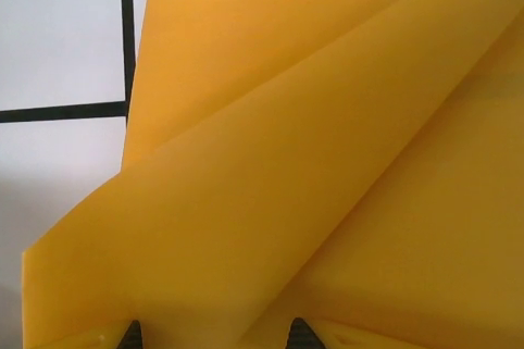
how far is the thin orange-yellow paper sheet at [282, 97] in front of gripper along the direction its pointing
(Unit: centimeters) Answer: ~1.2 centimetres.
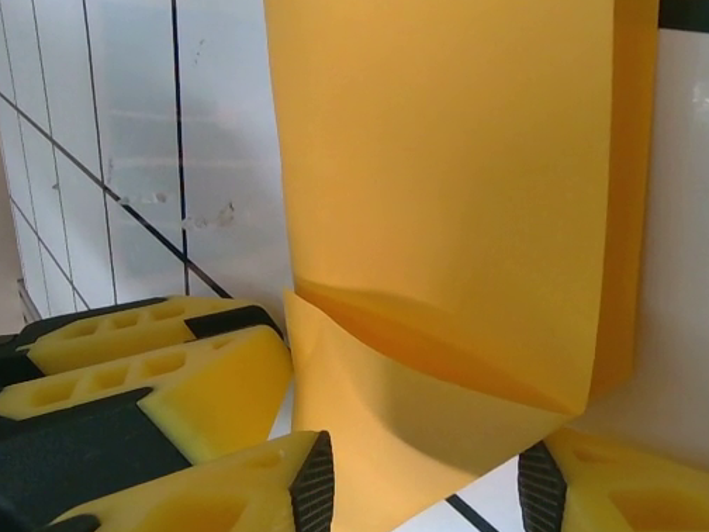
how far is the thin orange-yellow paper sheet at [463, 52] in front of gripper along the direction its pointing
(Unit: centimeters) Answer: ~2.8 centimetres.
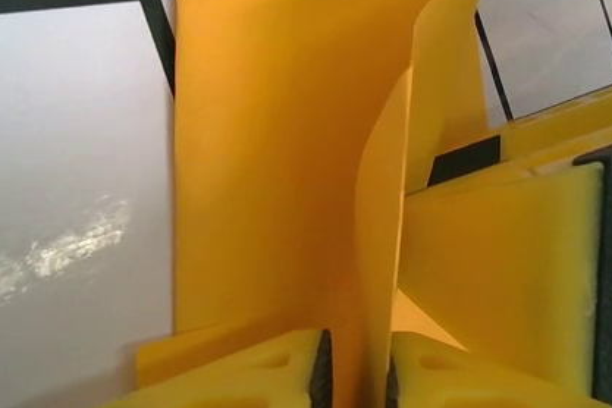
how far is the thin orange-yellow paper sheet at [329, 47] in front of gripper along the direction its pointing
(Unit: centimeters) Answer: ~5.0 centimetres.
